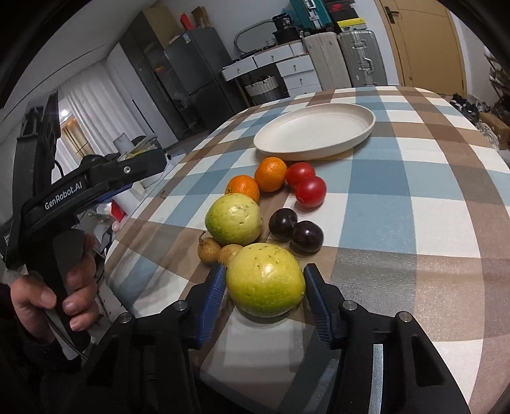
[INFO] the tomato seen at (310, 190) depth: 6.7 inches
[INFO] the tomato seen at (310, 190) breadth: 1.1 inches
[INFO] the yellow-green fruit seen at (264, 275) grasp width: 1.7 inches
[INFO] farther of the plate and the yellow-green fruit seen at (264, 275): the plate
